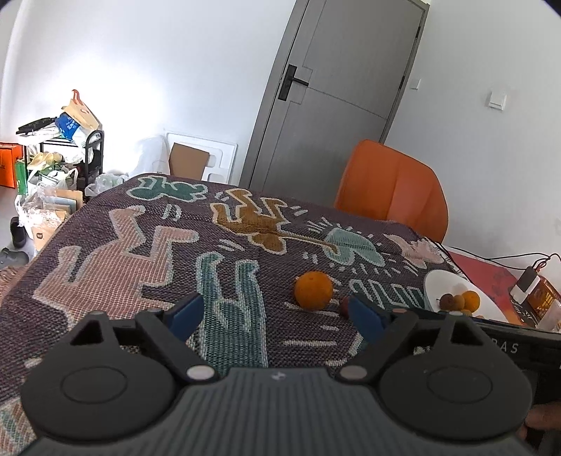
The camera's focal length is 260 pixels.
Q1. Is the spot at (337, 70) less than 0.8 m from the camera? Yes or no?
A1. no

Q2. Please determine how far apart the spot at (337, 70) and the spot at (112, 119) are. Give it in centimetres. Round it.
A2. Best guess: 148 cm.

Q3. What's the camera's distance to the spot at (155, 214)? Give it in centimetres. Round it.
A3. Approximately 33 cm.

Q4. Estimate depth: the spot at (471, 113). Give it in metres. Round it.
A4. Maybe 0.92 m.

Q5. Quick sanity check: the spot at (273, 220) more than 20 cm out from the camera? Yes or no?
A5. yes

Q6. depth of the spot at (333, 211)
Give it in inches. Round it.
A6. 21 in.

